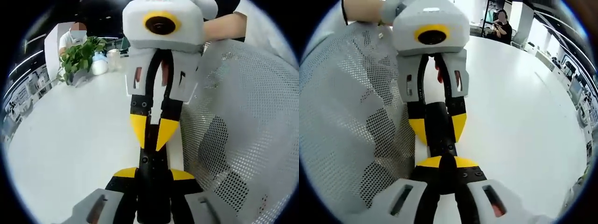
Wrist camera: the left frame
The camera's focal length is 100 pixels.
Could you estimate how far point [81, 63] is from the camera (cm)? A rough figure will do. 37 cm
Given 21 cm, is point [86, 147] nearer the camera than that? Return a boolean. true
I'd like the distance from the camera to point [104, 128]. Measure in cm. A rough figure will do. 18 cm
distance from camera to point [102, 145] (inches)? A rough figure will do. 6 in
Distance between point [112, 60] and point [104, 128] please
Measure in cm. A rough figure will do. 47 cm
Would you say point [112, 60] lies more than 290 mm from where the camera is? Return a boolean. true
